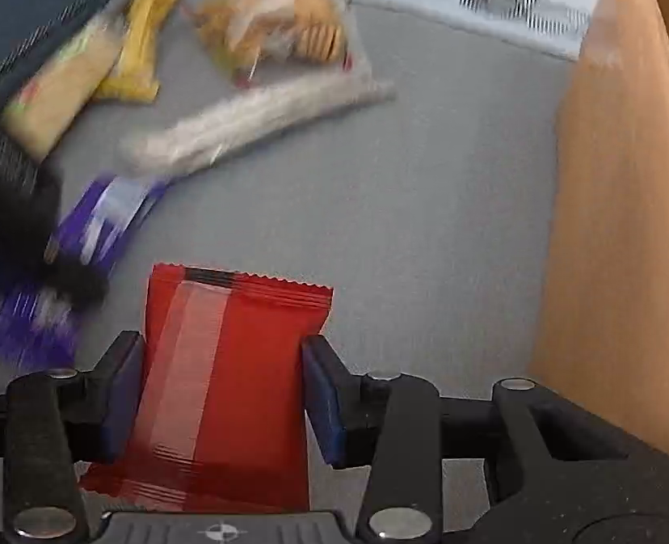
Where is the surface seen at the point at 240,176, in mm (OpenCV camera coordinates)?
(-46, -47, 292)

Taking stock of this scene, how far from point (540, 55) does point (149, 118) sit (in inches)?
10.56

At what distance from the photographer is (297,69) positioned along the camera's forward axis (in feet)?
1.14

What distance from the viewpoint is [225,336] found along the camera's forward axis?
0.456ft

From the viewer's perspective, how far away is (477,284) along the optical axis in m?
0.26

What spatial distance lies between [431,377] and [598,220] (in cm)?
8.6

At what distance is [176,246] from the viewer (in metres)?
0.26

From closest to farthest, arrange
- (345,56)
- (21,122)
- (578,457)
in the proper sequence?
1. (578,457)
2. (21,122)
3. (345,56)

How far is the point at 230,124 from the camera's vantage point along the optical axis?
11.84 inches

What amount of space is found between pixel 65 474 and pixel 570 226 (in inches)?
9.22

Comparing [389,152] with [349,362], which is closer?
[349,362]

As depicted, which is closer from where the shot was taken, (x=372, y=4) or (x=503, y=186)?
(x=503, y=186)

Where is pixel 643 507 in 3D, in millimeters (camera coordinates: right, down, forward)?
(38, 29, 62)

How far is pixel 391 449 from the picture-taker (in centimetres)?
7.9

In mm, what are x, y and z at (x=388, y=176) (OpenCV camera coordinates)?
(27, -47, 300)

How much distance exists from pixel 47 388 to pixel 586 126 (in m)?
0.25

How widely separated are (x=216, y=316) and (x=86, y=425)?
55 millimetres

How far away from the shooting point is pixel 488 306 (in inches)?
10.09

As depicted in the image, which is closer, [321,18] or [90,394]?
[90,394]

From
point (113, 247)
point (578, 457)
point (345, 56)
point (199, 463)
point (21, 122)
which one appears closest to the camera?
point (578, 457)

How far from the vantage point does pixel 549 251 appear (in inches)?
11.02

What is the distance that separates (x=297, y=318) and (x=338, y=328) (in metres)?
0.10

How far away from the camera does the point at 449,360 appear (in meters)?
0.24
